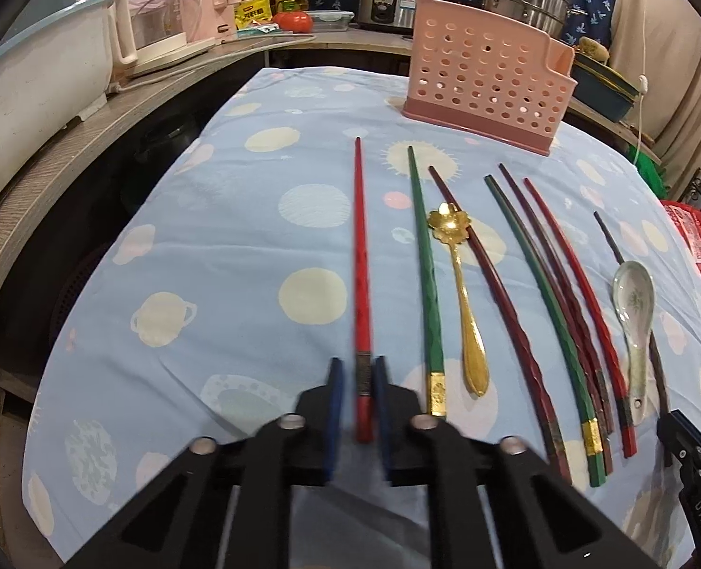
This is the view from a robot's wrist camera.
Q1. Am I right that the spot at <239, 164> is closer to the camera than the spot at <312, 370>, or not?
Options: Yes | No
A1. No

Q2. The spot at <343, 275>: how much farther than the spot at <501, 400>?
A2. 4 centimeters

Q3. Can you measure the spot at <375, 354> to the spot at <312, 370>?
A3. 3 centimeters

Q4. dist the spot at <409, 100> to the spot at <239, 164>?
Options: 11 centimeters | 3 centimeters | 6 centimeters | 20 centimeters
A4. 20 centimeters

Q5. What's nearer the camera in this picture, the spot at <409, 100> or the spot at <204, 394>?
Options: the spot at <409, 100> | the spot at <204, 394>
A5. the spot at <204, 394>

